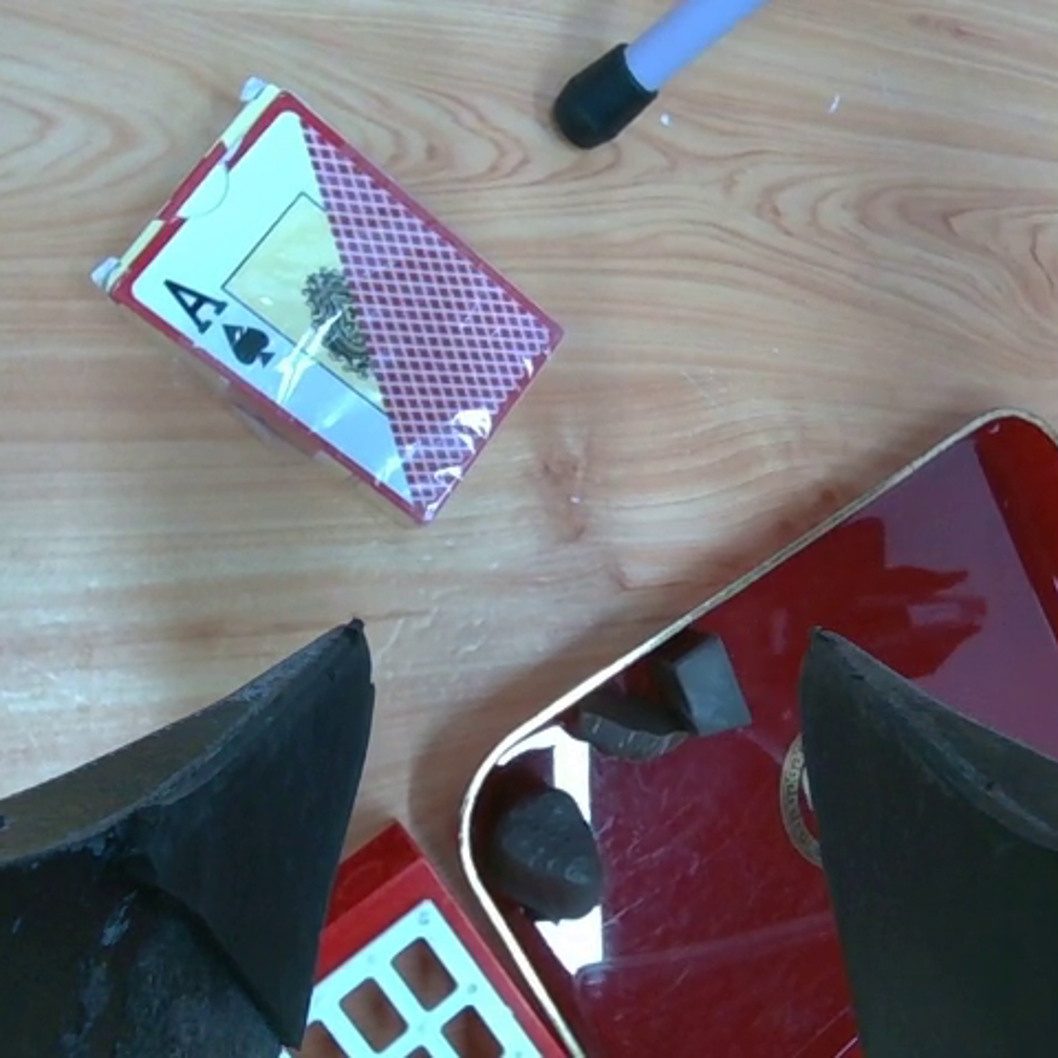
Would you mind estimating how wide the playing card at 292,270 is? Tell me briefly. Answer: The width across the playing card at 292,270 works out to 9.2 centimetres.
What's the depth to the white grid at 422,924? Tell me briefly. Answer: The distance between the lens and the white grid at 422,924 is 22.5 centimetres.
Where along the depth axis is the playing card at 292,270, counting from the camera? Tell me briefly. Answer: The playing card at 292,270 sits 22.6 centimetres from the camera.
